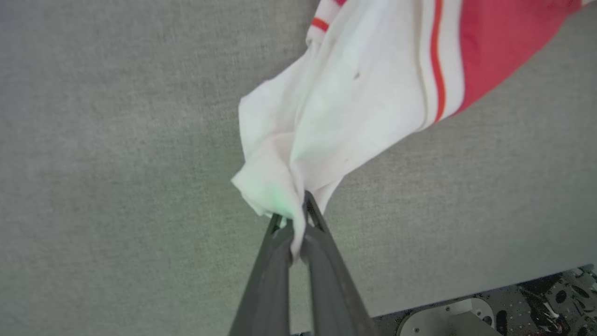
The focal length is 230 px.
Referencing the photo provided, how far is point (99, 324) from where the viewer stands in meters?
0.161

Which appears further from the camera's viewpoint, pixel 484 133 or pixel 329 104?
pixel 484 133

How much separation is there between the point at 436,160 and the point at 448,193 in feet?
0.081

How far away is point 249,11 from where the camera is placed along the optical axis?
4.94 inches

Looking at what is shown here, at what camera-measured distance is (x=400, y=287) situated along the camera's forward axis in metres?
0.169

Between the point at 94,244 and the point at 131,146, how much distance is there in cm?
7.2

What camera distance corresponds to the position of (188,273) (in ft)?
0.491

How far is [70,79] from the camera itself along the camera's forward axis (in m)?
0.133

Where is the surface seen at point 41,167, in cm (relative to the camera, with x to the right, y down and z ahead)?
(-16.5, 0.0, 14.0)

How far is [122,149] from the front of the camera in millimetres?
135

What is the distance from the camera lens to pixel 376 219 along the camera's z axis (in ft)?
0.514

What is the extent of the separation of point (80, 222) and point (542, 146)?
0.315 metres

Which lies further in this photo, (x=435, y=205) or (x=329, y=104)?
(x=435, y=205)

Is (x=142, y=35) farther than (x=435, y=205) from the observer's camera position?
No

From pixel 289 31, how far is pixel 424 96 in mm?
85

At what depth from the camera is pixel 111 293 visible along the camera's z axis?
0.154 m

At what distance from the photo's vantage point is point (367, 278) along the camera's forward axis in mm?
165

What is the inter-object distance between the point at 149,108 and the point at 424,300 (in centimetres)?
23.2

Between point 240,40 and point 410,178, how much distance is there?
136 mm

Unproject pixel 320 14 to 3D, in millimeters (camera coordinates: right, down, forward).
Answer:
(12, -84, 122)

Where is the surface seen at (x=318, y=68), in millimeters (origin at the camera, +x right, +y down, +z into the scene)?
(10, -53, 120)
